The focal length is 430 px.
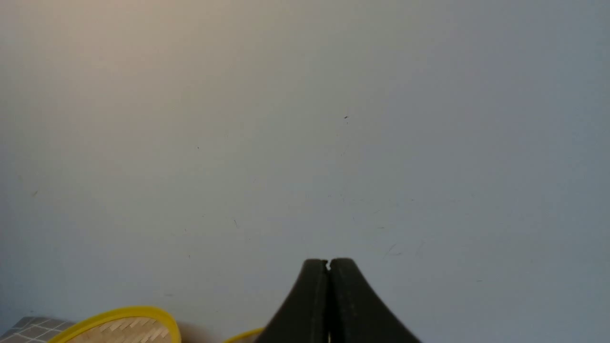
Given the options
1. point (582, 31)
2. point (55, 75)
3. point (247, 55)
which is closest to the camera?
point (582, 31)

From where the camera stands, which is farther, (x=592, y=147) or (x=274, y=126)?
(x=274, y=126)

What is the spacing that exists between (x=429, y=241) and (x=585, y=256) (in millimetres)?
181

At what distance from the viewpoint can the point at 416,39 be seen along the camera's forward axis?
0.529 m

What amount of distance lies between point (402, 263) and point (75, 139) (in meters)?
0.596

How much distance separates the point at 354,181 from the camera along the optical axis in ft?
1.969

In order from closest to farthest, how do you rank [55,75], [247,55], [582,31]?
[582,31]
[247,55]
[55,75]

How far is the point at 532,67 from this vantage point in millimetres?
495

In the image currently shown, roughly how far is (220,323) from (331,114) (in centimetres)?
42.0

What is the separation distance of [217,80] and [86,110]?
10.44 inches

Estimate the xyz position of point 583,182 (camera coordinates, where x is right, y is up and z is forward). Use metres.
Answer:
(0.311, -0.004, 0.503)

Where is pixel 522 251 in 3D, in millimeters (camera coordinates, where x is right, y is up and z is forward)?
(261, -91, 545)

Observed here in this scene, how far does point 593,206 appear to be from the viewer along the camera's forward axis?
0.504 m

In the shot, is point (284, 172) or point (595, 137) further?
point (284, 172)

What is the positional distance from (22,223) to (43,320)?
0.241m

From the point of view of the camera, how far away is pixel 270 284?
695mm

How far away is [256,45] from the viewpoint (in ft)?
1.970

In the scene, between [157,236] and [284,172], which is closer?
[284,172]

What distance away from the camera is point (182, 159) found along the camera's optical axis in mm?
694

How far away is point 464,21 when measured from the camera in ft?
1.665

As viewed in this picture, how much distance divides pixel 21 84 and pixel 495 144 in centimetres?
80.0

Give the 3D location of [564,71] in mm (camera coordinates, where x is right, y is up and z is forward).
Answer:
(279, 120, 485)

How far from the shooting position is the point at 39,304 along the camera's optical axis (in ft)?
3.024
